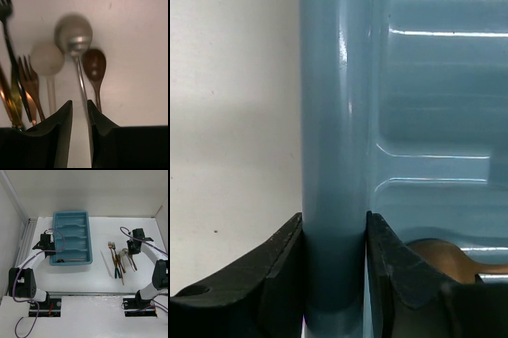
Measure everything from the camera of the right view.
Which of the two, the surface at <395, 99> or the tray at <329, 140>, is further from the camera?
surface at <395, 99>
Which of these two is further from the camera: the surface at <208, 283>, the surface at <317, 127>?
surface at <317, 127>
Relative to the camera, is the surface at <393, 282> nearer than the surface at <418, 95>?
Yes.
Who's closer to the camera, the surface at <179, 284> or the surface at <211, 24>?
surface at <211, 24>
